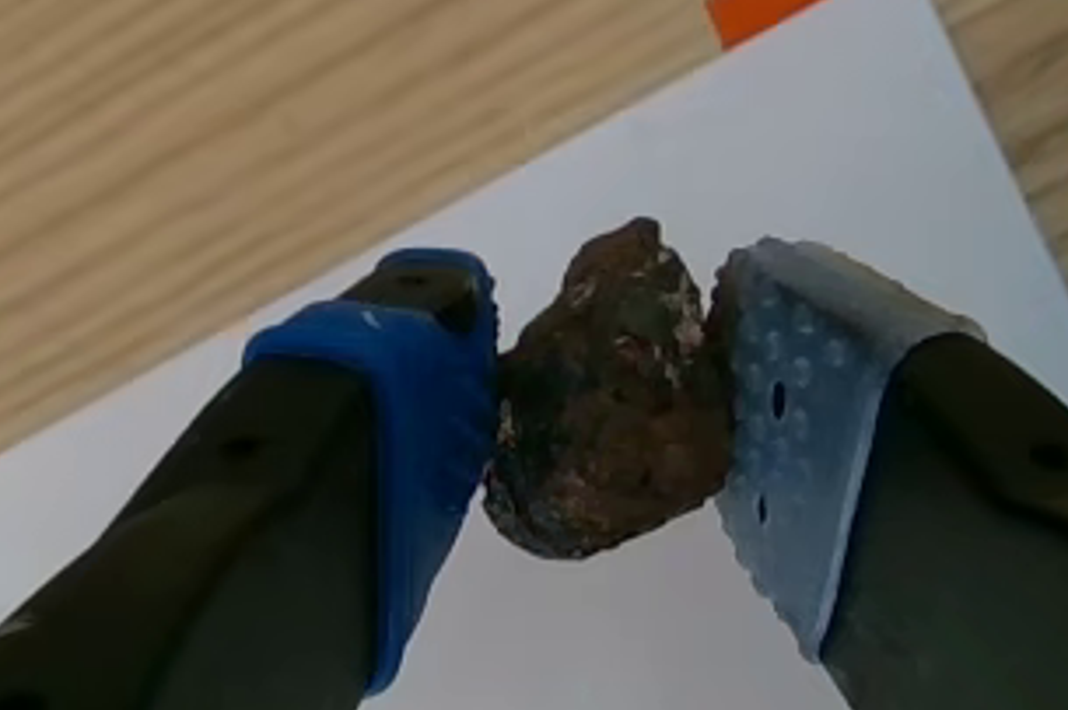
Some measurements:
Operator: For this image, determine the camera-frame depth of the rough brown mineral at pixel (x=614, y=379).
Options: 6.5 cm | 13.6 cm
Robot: 13.6 cm
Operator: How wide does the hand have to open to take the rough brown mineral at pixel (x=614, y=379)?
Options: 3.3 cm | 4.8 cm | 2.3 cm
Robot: 2.3 cm
